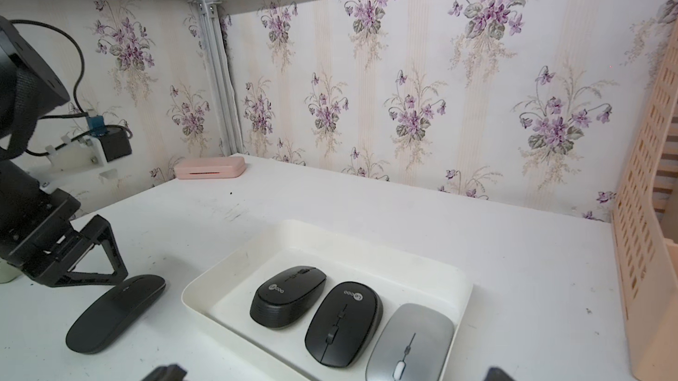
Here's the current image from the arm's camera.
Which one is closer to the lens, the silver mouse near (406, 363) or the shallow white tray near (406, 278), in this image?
The silver mouse is the nearer one.
